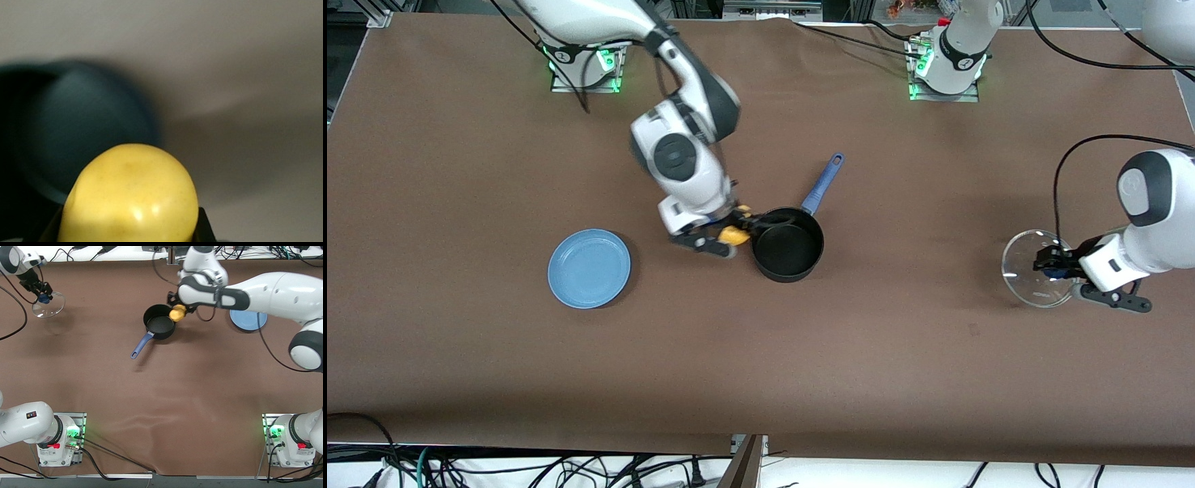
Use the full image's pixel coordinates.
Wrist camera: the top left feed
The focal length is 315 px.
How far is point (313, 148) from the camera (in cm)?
27.5
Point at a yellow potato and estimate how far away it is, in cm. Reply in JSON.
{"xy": [126, 233], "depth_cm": 13.6}
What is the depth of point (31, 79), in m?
0.29
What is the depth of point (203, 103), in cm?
28.1
